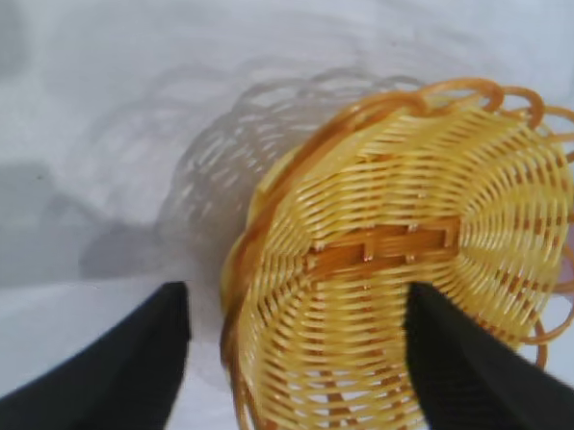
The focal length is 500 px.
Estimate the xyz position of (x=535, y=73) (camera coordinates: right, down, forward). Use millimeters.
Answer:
(115, -66, 228)

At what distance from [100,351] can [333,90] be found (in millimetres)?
121

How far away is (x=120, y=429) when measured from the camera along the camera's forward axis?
3.22 inches

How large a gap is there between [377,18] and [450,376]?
132 millimetres

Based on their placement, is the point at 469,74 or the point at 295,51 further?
the point at 469,74

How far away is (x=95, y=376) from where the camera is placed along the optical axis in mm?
81

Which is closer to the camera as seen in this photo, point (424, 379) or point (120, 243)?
point (424, 379)

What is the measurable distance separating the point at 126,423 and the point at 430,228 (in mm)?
132

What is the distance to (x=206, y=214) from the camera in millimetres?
164

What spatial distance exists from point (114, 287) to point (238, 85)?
7.4 centimetres

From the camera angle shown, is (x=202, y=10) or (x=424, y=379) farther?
(x=202, y=10)

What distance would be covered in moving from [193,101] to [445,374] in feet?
0.35

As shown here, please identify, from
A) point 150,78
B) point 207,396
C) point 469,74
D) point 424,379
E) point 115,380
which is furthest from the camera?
point 469,74

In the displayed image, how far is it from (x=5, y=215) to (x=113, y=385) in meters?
0.08

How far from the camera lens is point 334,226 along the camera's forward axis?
168mm

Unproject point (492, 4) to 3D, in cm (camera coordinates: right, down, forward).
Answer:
(8.7, -8.9, 20.8)

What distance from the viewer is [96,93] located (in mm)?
139

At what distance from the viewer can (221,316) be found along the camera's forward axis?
0.572 feet

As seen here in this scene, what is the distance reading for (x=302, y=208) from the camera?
157mm

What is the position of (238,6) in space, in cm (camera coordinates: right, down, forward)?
(-1.5, -6.6, 15.6)

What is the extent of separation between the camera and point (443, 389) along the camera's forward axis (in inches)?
3.93

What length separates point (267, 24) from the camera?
6.34 inches

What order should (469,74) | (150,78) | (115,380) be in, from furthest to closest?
(469,74) > (150,78) > (115,380)
